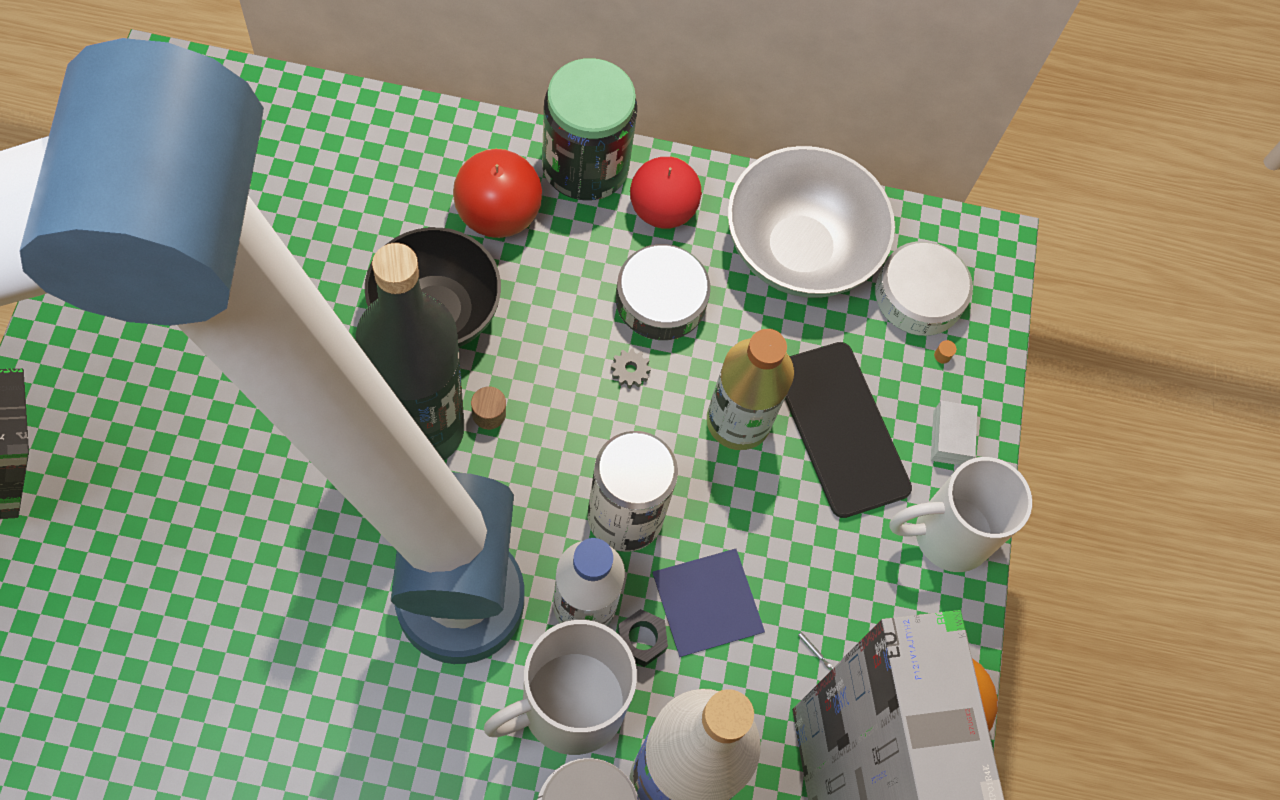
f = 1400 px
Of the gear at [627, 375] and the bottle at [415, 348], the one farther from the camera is the gear.
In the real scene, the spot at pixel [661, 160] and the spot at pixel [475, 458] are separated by 1 foot, point to point.
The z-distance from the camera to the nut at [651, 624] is 4 feet.
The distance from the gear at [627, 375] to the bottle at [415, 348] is 1 foot.
